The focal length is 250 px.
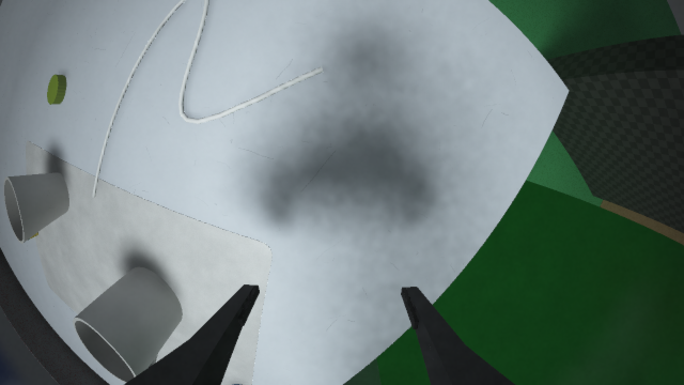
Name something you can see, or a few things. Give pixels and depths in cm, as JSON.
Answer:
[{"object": "mug", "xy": [130, 323], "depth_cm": 13.1}]

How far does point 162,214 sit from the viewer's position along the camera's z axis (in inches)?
6.96

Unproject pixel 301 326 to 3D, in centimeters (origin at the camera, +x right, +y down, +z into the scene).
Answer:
(-3.8, 12.2, 20.5)

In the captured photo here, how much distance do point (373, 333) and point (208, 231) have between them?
17.2cm

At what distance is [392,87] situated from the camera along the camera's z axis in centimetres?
15.8

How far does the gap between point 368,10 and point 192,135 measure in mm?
158

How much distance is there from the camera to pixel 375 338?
0.689 ft

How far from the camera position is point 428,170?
0.566 ft

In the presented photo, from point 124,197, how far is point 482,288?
626mm

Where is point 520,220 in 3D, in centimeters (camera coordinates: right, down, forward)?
(40.4, 6.4, 46.4)

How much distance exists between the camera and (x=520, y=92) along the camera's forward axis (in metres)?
0.157

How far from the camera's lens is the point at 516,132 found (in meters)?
0.165

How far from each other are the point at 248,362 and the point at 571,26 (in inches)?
66.27

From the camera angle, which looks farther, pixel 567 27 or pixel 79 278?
pixel 567 27

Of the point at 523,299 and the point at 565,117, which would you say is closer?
the point at 523,299

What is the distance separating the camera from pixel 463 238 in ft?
0.611

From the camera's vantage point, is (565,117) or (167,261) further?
(565,117)

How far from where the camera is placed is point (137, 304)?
0.490 ft
